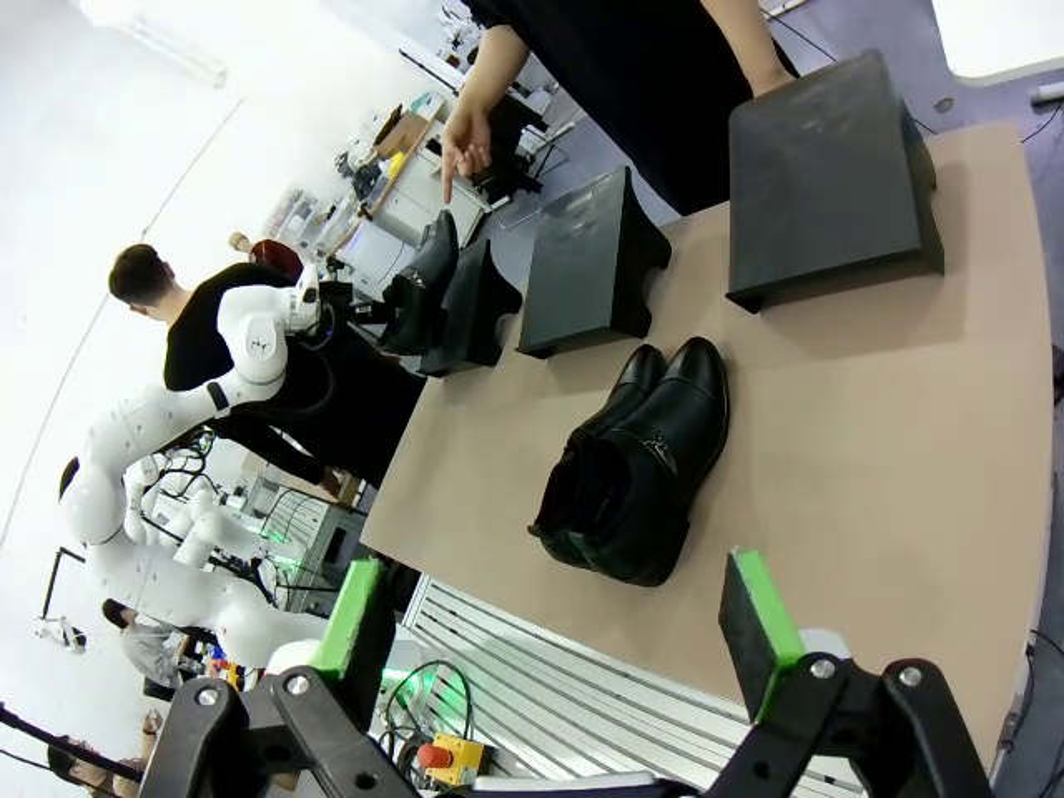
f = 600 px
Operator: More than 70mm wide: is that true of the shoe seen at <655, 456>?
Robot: Yep.
